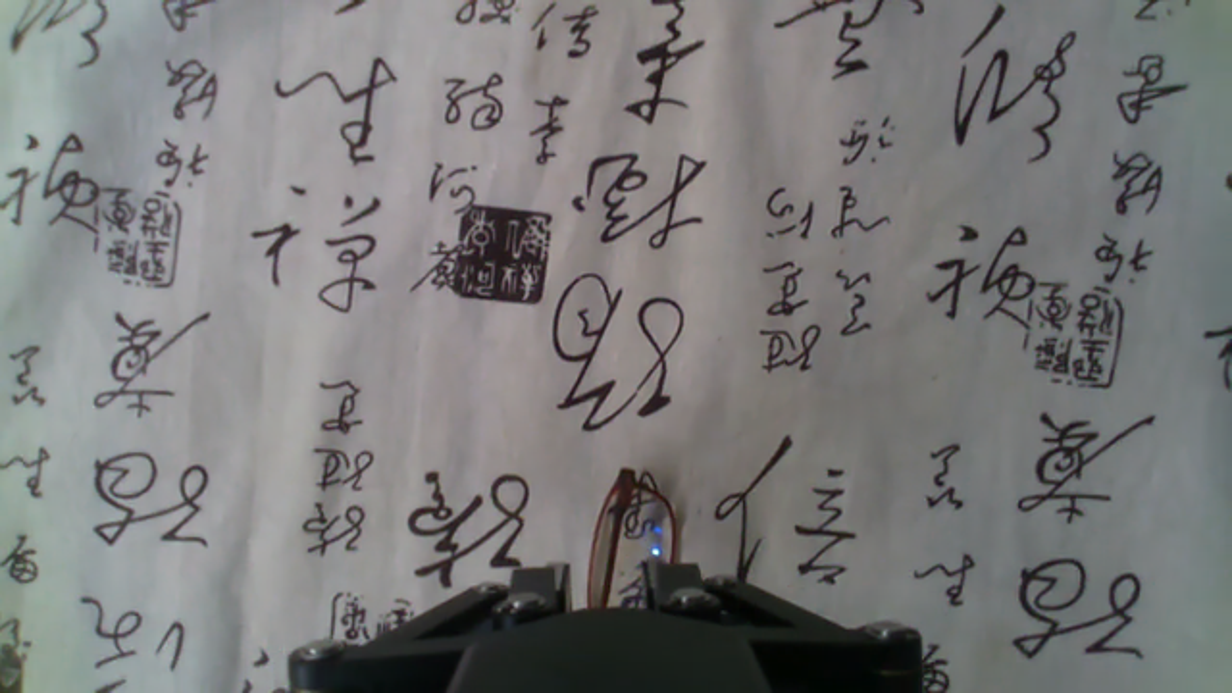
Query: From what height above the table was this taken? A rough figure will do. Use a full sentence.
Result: The camera is 28 cm above the table.
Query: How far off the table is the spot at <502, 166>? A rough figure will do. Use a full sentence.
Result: Relative to the table, the height of the spot at <502, 166> is 0 cm.
